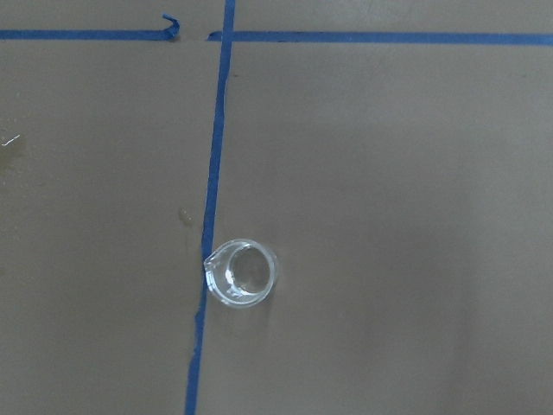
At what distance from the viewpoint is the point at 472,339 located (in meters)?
0.328

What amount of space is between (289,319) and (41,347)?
9.11 inches

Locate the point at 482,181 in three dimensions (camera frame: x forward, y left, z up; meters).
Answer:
(0.338, -0.173, 0.021)

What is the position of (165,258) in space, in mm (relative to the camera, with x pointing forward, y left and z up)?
(362, 101, -48)

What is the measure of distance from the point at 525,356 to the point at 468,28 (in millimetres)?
281

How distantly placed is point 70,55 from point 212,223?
220 mm

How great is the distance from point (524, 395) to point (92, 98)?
1.507 ft

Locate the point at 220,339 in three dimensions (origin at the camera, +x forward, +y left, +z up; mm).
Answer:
(350, 50, -117)

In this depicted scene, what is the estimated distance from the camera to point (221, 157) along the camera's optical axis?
0.364m

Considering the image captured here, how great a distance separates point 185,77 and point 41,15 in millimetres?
168

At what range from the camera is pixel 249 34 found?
0.372 meters

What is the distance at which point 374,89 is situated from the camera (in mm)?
354

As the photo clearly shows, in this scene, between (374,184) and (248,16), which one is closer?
(374,184)

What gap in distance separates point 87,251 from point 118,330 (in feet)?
0.258

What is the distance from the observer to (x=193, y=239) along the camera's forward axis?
36.1cm

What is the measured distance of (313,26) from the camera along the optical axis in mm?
366

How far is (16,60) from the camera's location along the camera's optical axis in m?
0.397

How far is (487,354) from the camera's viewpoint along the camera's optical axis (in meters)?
0.325

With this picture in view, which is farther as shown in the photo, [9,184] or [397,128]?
[9,184]

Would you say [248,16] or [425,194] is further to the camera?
[248,16]

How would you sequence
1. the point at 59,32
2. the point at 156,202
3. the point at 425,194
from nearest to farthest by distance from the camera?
the point at 425,194
the point at 156,202
the point at 59,32

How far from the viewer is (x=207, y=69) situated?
37.4cm

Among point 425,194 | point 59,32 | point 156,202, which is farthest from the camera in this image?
point 59,32
